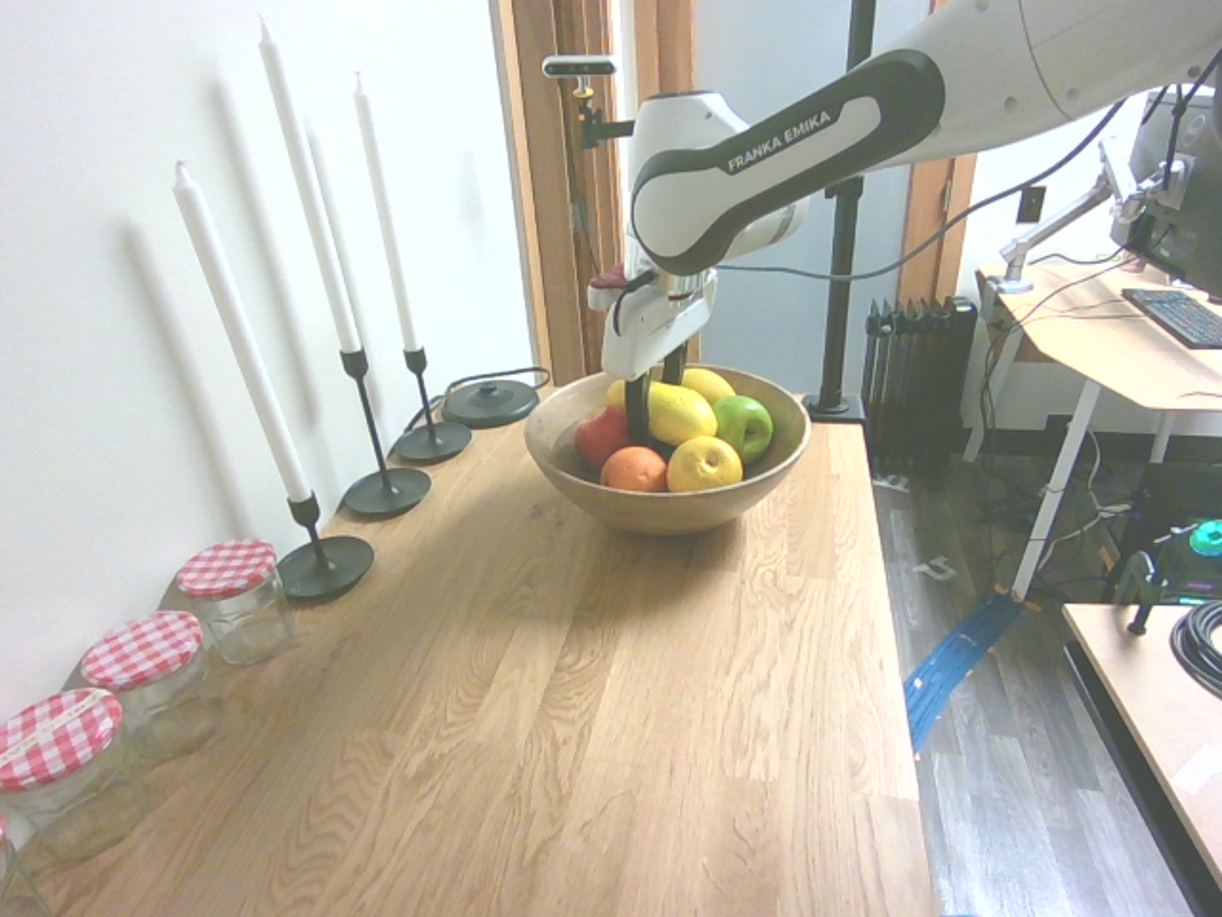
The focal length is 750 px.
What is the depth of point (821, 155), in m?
0.512
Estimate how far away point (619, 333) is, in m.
0.716
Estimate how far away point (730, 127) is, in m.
0.650
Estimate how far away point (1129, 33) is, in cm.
42.1
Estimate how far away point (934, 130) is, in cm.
48.2
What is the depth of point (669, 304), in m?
0.760
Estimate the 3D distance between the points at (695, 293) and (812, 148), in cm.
31.2
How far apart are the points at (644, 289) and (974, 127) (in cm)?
32.4
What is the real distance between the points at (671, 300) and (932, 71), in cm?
33.1
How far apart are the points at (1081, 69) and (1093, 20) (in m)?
0.026
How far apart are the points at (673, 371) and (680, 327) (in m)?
0.071
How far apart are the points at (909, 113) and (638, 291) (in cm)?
30.2
